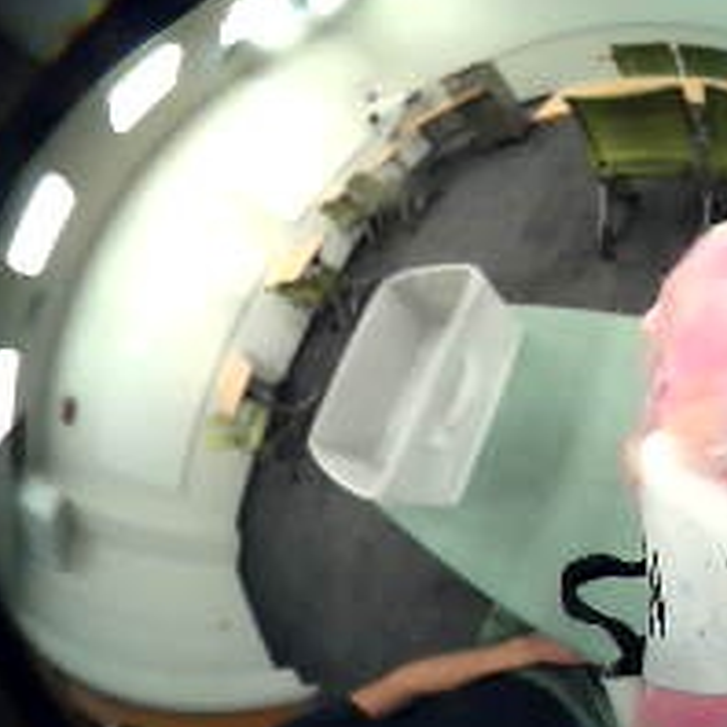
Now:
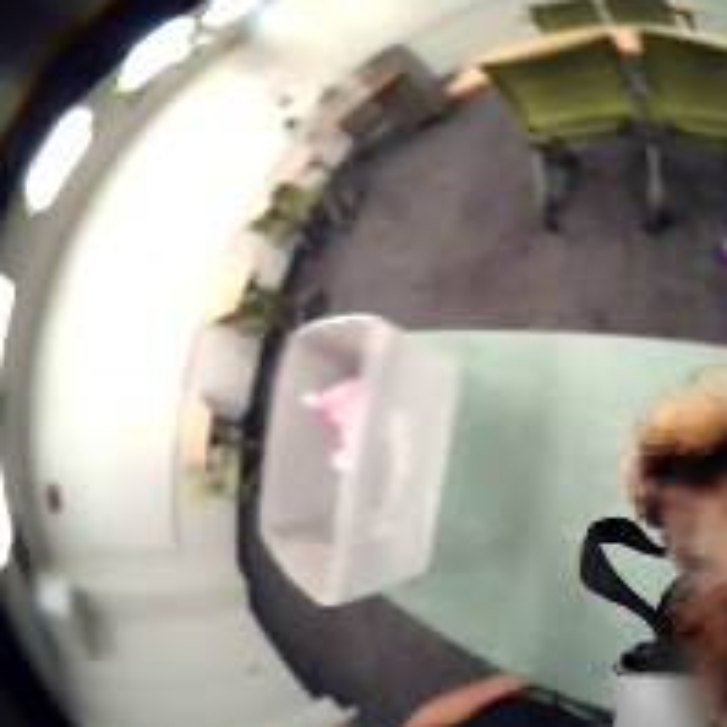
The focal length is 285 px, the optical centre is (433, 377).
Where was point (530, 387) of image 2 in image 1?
[582, 351]
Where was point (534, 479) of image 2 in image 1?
[576, 426]
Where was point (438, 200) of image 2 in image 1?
[505, 215]
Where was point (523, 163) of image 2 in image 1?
[588, 194]
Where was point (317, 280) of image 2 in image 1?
[377, 270]
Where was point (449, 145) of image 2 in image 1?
[522, 166]
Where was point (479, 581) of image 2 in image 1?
[510, 519]
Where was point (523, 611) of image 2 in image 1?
[548, 553]
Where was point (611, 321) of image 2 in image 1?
hidden
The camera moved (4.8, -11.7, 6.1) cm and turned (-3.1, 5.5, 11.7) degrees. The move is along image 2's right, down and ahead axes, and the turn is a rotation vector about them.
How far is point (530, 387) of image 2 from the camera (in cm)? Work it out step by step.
In image 1: (582, 351)
Lens distortion: too large to triangulate
Estimated depth ≈ 36.6 cm
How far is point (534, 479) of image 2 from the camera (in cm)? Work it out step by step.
In image 1: (576, 426)
Lens distortion: too large to triangulate
Estimated depth ≈ 33.2 cm
